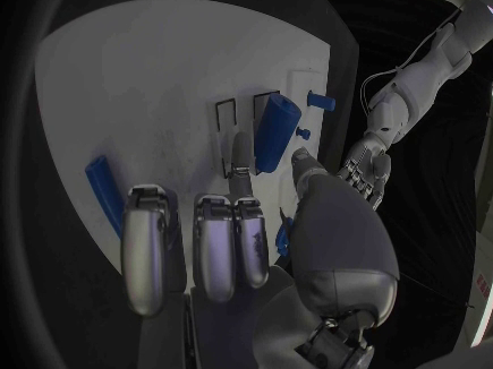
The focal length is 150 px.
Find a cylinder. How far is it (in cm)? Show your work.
Location: (280, 117)
Edges: (258, 129), (288, 140)
Size in the image = √((288 − 258)² + (140 − 129)²) = 32 px
Actual size ≈ 2.9 cm
Depth = focal length × actual size / size in the image = 150 × 2.9 / 32 = 13.6 cm
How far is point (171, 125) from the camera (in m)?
0.10
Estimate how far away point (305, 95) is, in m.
0.22
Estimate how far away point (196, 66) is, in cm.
9.4
